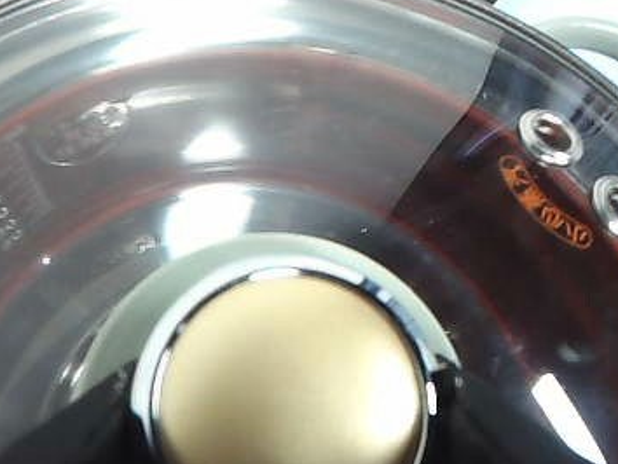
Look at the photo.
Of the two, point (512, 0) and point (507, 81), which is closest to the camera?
point (507, 81)
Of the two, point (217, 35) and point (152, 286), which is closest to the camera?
point (152, 286)
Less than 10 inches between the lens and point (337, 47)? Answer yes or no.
yes
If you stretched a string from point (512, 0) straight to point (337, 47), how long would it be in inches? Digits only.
8.0
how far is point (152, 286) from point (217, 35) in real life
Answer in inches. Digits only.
3.1
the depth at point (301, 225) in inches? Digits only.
7.8
